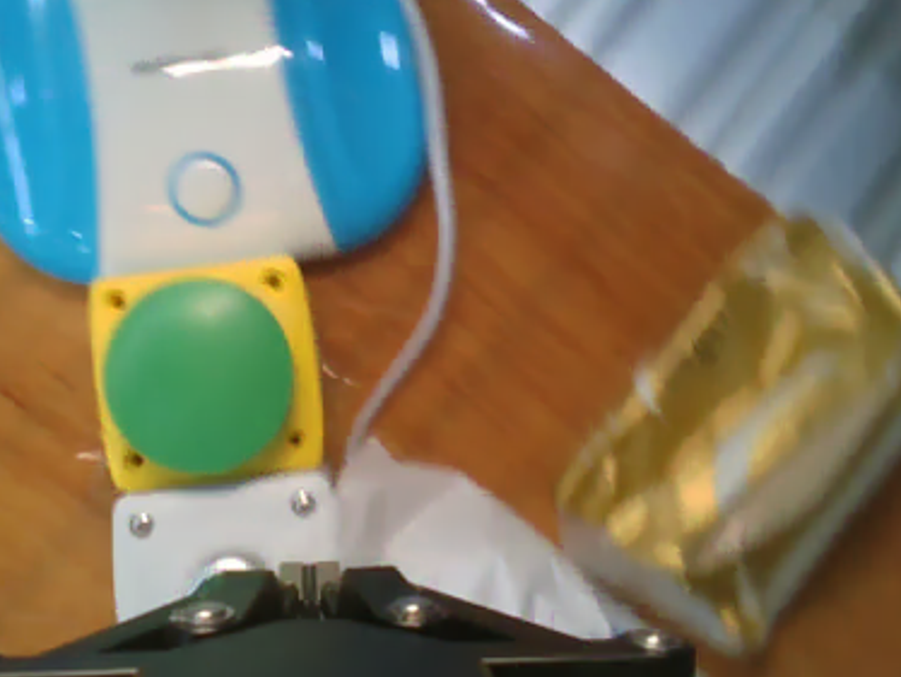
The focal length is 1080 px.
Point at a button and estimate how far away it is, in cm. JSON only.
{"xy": [196, 374], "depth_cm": 34.0}
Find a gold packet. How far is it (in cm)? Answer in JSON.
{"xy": [757, 437], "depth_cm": 37.9}
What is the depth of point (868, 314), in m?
0.384
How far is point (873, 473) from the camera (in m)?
0.403
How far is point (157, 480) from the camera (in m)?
0.358
